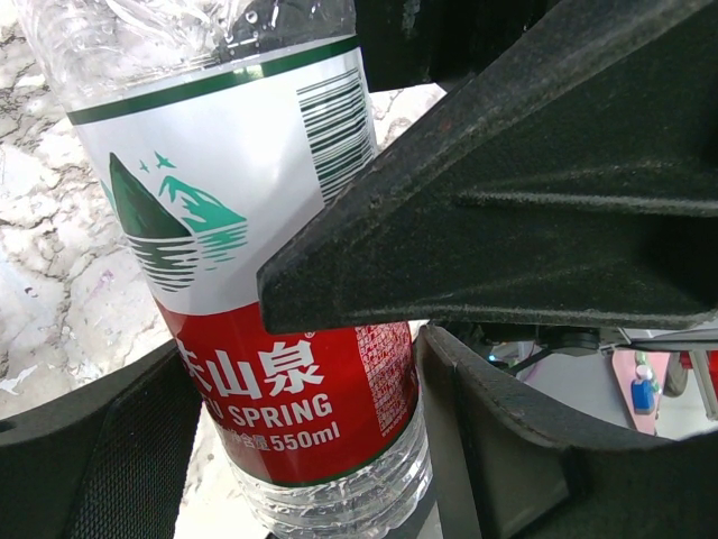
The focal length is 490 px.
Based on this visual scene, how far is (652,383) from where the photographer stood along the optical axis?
2.825ft

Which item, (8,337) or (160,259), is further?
(8,337)

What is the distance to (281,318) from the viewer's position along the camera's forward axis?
77 mm

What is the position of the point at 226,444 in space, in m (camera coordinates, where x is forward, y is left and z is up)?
(0.117, 0.033, -0.043)

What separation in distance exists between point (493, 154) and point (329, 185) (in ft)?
0.11

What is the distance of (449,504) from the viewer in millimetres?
109

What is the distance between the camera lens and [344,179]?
9.2 cm

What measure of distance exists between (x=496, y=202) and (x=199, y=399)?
0.10 metres

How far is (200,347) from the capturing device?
0.10m

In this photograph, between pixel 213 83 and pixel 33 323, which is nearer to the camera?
pixel 213 83

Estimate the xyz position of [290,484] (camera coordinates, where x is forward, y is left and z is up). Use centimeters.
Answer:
(11.2, 1.6, -5.0)

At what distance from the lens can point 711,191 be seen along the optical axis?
0.07 metres

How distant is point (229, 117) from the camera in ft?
0.25

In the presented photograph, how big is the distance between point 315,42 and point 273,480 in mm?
94

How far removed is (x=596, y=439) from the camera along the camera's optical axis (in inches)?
2.55

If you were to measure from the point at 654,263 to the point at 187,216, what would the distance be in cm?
8.3

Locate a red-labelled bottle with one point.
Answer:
[249, 281]
